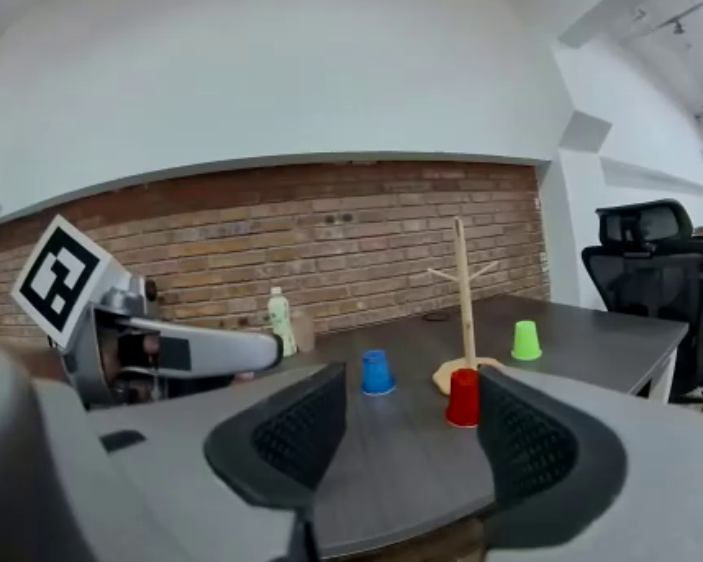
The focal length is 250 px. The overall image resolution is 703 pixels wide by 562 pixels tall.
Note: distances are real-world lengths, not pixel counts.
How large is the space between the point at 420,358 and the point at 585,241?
1107 mm

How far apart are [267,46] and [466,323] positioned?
1.227m

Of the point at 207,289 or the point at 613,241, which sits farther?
the point at 207,289

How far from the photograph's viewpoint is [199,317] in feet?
3.173

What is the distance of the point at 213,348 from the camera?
0.490 feet

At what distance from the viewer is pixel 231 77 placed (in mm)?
758

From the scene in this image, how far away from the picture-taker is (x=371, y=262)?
1.014 m

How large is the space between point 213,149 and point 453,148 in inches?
36.60

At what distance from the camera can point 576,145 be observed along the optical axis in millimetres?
841

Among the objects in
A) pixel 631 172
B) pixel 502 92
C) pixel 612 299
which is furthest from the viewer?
pixel 631 172

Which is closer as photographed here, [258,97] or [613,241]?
[613,241]

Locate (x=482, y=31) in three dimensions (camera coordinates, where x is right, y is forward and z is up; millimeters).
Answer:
(649, 813, 1359)

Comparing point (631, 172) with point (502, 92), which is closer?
point (502, 92)

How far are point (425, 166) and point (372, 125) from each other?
0.321 metres

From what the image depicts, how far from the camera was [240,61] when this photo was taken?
752mm

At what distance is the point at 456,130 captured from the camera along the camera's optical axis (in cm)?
86.1

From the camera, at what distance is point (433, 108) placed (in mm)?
842

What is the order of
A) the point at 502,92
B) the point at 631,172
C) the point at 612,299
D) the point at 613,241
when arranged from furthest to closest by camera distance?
the point at 631,172
the point at 502,92
the point at 612,299
the point at 613,241

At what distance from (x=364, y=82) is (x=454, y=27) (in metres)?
0.689

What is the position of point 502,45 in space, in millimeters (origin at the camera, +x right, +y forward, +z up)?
(777, 827, 1309)

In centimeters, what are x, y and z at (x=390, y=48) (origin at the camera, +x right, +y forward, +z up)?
(12.2, 79.5, 101.0)

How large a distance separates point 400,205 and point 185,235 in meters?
0.895

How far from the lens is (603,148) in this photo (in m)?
0.925
